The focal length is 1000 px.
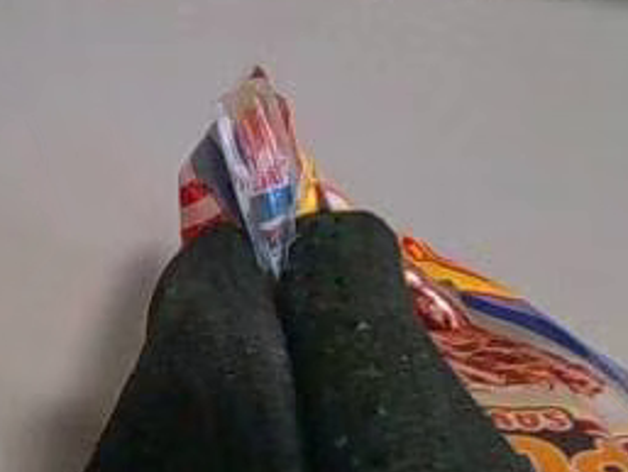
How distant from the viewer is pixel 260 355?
0.072 m

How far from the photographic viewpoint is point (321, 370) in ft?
0.234

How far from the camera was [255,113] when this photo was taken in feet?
0.372

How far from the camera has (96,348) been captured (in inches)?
9.31

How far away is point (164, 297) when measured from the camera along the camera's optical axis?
8.6 cm

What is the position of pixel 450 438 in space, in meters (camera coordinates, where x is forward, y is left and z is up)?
(0.065, -0.009, -0.013)

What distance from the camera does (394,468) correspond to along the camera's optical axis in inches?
2.47

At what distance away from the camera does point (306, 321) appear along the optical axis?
0.254 feet

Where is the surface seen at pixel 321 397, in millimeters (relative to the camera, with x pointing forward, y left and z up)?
(69, 0, -11)

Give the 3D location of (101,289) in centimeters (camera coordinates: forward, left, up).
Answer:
(25.5, 5.5, -1.4)

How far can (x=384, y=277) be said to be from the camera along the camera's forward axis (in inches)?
3.29

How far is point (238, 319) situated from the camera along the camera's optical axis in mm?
77
